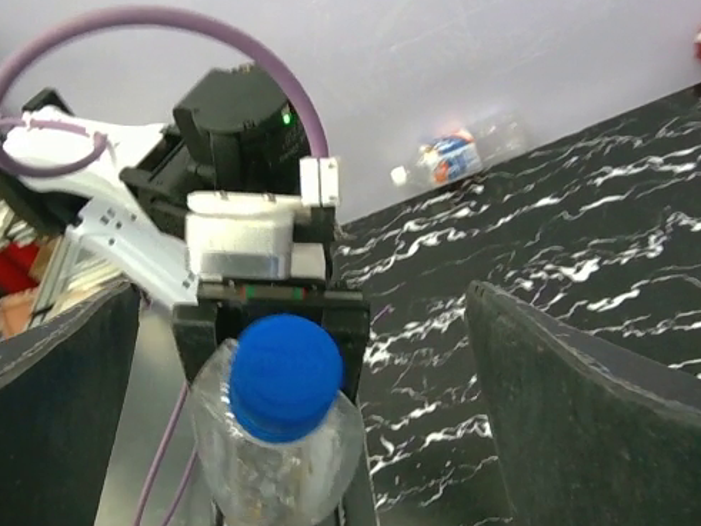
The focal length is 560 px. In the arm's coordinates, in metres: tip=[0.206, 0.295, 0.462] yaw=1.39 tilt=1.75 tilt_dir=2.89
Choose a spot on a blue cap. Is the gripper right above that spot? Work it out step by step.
Blue cap: at (287, 365)
Going straight down, the gripper lands at: (317, 318)
Gap right in the picture ~ -0.009 m
Gap up in the picture ~ -0.013 m
Picture right, in the arm's axes = (cos(yaw), sin(yaw)) = (cos(1.39), sin(1.39)) = (0.180, 0.984)
Picture up, in the arm's axes = (-sin(yaw), cos(yaw)) = (-0.984, 0.180)
Move = gap right * picture right + gap up * picture up = -0.009 * (0.180, 0.984) + (-0.013) * (-0.984, 0.180) = (0.011, -0.011) m
Goal = tip + move = (0.206, 0.295) + (0.011, -0.011) = (0.217, 0.284) m
Length of the move = sqrt(0.011**2 + (-0.011)**2) = 0.016 m
Lined up (within 0.02 m)? 0.016 < 0.02, so yes
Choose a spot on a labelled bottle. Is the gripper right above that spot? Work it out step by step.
Labelled bottle: at (279, 432)
Going straight down, the gripper lands at: (317, 318)
Gap right in the picture ~ -0.016 m
Gap up in the picture ~ -0.024 m
Picture right, in the arm's axes = (cos(yaw), sin(yaw)) = (cos(1.39), sin(1.39)) = (0.180, 0.984)
Picture up, in the arm's axes = (-sin(yaw), cos(yaw)) = (-0.984, 0.180)
Move = gap right * picture right + gap up * picture up = -0.016 * (0.180, 0.984) + (-0.024) * (-0.984, 0.180) = (0.021, -0.020) m
Goal = tip + move = (0.206, 0.295) + (0.021, -0.020) = (0.227, 0.275) m
Length of the move = sqrt(0.021**2 + (-0.020)**2) = 0.029 m
Lined up (within 0.02 m)? 0.029 >= 0.02, so no
